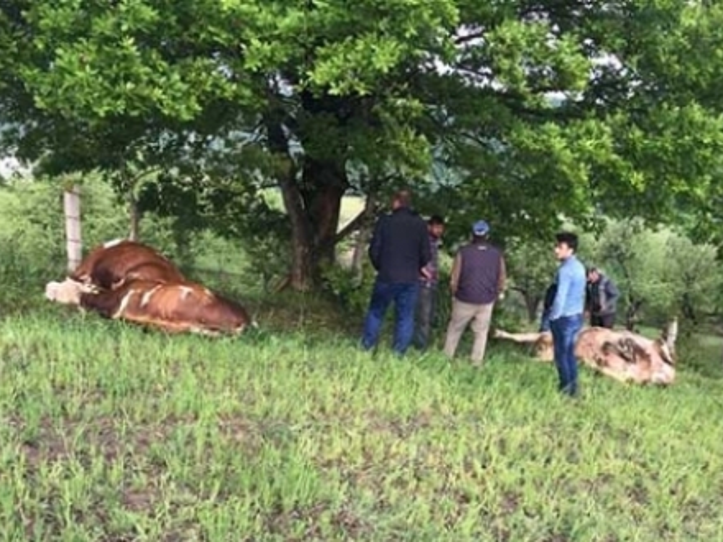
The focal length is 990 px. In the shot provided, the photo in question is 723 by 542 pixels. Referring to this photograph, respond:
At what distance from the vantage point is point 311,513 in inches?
224

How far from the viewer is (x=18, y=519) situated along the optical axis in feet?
16.6

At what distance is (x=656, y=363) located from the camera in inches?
536

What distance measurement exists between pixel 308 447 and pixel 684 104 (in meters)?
8.03

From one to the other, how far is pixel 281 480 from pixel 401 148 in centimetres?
666

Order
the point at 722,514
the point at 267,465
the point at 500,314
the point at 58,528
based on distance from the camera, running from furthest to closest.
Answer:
the point at 500,314 > the point at 722,514 > the point at 267,465 > the point at 58,528

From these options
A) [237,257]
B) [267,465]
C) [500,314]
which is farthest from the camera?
[237,257]

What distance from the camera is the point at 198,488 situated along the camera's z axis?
568 cm

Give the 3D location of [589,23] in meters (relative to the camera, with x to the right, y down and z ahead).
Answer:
(2.80, -3.05, 12.21)

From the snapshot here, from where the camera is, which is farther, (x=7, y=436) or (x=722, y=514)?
(x=722, y=514)

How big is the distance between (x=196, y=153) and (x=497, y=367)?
6623 mm

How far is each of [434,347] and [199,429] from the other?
21.4 ft

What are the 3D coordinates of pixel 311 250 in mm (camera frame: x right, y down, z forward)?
(-780, -320, 15506)

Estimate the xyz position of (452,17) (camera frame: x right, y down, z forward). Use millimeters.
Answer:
(924, -2572, 10065)

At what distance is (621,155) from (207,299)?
5.19 metres

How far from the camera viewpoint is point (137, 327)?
33.9 ft

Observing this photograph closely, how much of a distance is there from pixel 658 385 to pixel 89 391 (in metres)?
8.84

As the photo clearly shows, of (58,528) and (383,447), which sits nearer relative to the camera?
(58,528)

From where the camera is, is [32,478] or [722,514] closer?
[32,478]

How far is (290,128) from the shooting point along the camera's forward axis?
14.3m

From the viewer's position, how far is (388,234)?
1084cm

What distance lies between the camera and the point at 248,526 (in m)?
5.33

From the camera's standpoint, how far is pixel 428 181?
14.5 m
